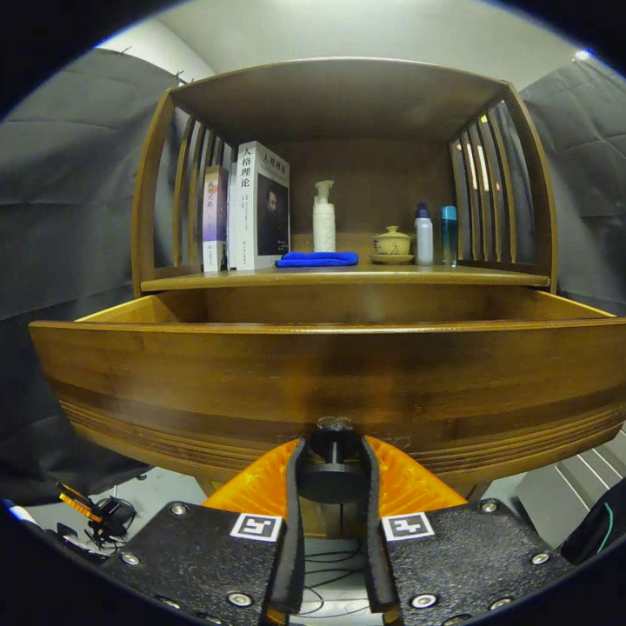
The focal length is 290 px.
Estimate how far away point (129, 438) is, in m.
0.166
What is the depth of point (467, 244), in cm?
53.9
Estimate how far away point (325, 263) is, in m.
0.483
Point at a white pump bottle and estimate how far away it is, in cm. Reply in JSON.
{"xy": [323, 217], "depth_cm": 50.9}
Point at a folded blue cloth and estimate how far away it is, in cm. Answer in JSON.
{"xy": [316, 259], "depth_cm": 48.7}
